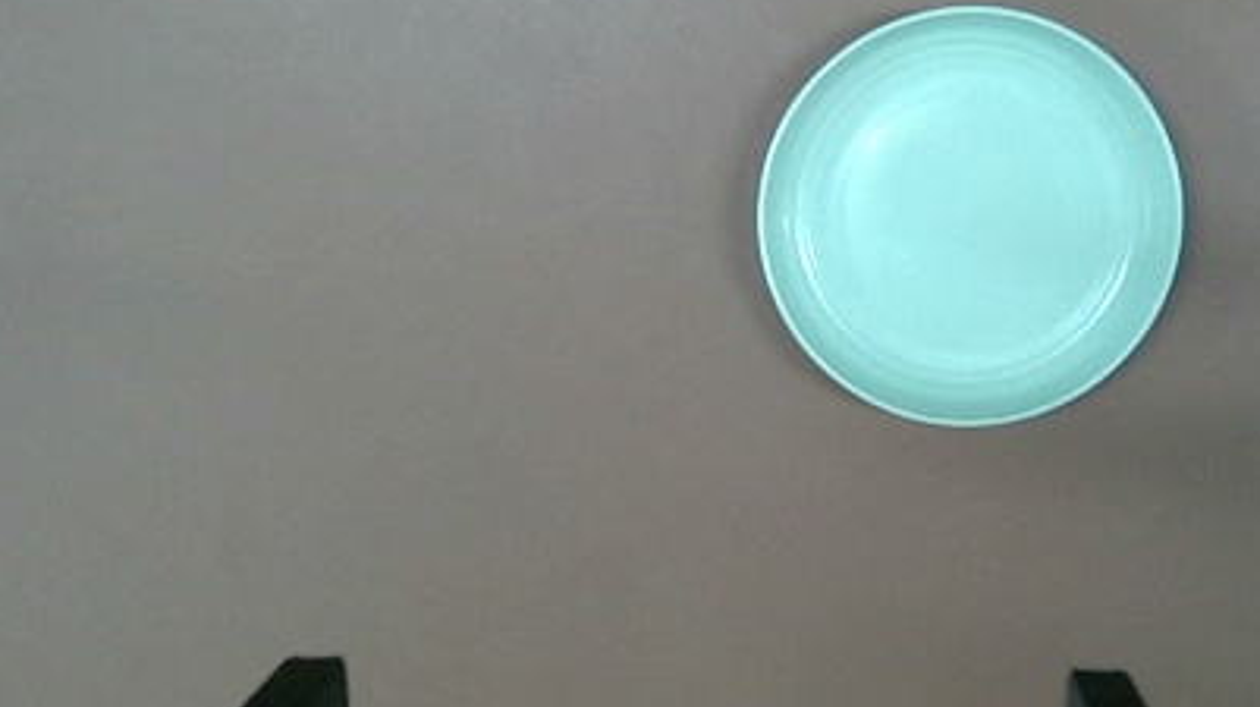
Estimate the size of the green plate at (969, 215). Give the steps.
True size ~ 19.9 cm
Opposite edges: (758, 216), (1179, 216)
Apparent size = 1179 - 758 = 421 px
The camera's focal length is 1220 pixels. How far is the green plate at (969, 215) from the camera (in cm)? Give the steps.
Distance from the camera = focal length * true size / apparent size = 1220 * 19.9 / 421 = 57.7 cm
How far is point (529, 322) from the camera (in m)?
0.625
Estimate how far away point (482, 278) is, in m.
0.624
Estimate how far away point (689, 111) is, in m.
0.606
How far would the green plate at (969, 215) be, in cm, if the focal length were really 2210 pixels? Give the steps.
Distance from the camera = focal length * true size / apparent size = 2210 * 19.9 / 421 = 104.5 cm
